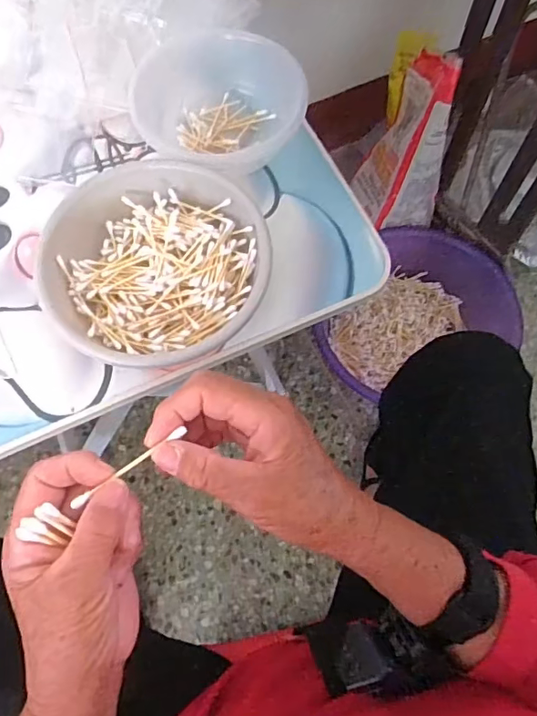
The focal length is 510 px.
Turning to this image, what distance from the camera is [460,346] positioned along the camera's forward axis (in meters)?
0.53

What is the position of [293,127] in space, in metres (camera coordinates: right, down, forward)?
(0.024, -0.221, 0.492)

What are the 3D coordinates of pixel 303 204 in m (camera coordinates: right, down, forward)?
(0.035, -0.154, 0.514)

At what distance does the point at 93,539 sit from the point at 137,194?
32.8 centimetres

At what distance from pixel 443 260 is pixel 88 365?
30.57 inches

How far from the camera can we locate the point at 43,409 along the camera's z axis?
1.449ft

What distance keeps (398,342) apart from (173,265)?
1.994 feet

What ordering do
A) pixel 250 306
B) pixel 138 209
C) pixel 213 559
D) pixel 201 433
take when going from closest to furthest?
pixel 201 433, pixel 250 306, pixel 138 209, pixel 213 559

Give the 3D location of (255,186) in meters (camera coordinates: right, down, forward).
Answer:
(-0.014, -0.176, 0.525)

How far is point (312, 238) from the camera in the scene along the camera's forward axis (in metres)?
0.51

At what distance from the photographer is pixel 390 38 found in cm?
94.2

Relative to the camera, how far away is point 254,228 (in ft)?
1.42

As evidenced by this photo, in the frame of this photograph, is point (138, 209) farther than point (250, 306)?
Yes

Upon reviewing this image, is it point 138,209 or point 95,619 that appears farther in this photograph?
point 138,209

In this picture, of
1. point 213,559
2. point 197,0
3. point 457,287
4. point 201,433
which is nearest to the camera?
point 201,433

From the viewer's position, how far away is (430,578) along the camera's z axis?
27.8 cm

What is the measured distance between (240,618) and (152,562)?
0.577 feet

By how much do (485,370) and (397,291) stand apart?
51.3 cm

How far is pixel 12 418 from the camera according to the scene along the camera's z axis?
17.39 inches

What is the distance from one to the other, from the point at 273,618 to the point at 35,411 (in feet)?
1.93

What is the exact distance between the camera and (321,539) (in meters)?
0.26

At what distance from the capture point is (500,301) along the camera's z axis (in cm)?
94.4

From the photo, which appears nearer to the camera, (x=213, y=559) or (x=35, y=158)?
(x=35, y=158)
